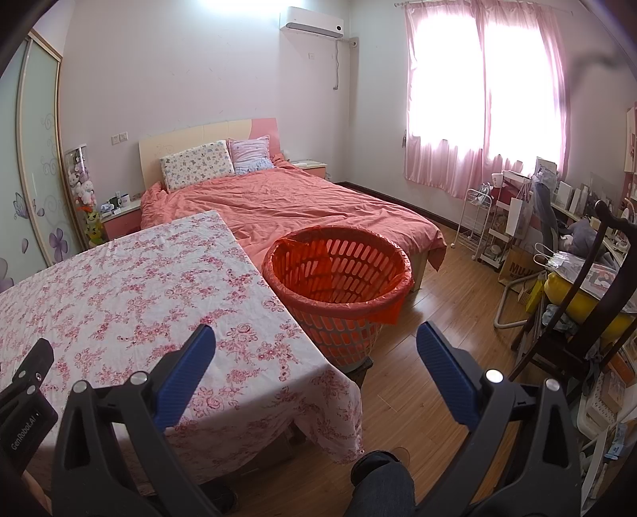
How much distance separates the camera from the point at x=120, y=227? A rough figure will do.
Answer: 161 centimetres
How far away does the point at x=151, y=128 sit from the point where this was shot? A rough figure will do.
Answer: 170 centimetres
What distance separates the point at x=170, y=433 from the camera? A rough figure will do.
Answer: 17 centimetres
depth of the point at x=223, y=247
A rough figure will do.
Answer: 48 centimetres
How far off is the point at x=496, y=298 from the point at x=270, y=270? A rough figure will do.
Answer: 168 centimetres
What's the camera's distance to the point at x=285, y=269? A rough figure will do.
Answer: 53 centimetres
